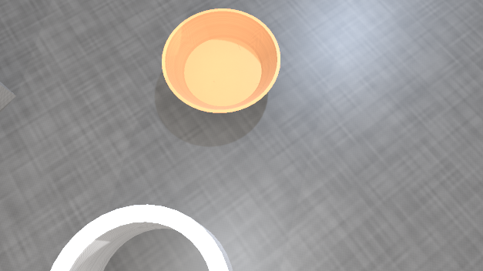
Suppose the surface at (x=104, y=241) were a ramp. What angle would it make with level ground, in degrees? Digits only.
90
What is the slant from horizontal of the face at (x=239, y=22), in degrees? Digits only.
61
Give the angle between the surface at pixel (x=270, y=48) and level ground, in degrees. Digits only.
62
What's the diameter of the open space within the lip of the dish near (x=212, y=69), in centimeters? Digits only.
8
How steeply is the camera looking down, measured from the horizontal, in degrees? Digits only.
71
